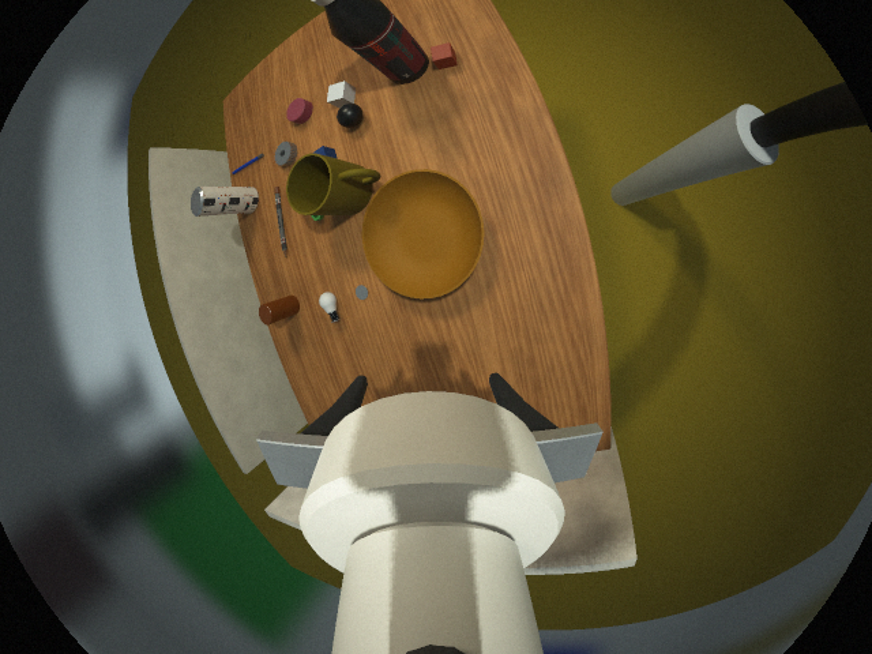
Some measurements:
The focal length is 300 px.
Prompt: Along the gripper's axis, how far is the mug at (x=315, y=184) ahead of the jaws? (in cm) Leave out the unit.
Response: 30.9

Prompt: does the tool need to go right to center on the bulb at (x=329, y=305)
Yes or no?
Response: No

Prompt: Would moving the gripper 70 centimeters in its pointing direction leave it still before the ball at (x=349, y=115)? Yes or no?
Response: No

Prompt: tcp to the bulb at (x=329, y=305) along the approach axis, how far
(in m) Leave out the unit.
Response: 0.315

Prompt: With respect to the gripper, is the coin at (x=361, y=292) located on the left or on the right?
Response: left

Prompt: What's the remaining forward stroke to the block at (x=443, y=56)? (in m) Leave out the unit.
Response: 0.259

